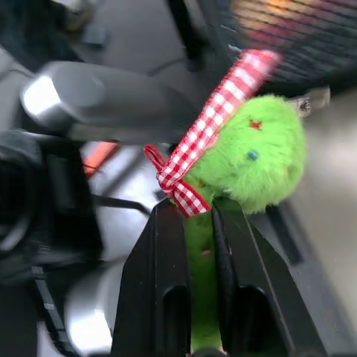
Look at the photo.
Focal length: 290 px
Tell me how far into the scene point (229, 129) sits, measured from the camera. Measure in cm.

9.7 cm

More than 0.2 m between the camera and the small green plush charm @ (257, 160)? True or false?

False

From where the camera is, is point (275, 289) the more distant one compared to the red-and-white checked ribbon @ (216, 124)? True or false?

False

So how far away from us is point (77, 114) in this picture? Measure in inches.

11.5 in

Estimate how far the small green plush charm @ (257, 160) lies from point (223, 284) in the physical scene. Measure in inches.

1.5 in

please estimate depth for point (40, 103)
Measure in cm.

28.6 cm

